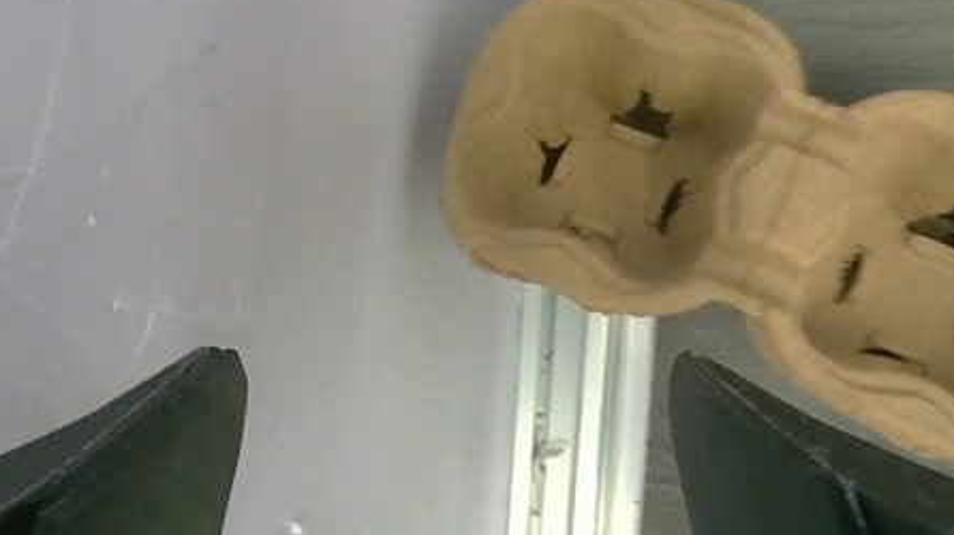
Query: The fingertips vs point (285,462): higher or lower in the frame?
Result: higher
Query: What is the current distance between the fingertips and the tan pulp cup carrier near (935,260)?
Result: 184 millimeters
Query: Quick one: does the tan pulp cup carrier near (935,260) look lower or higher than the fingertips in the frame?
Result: higher
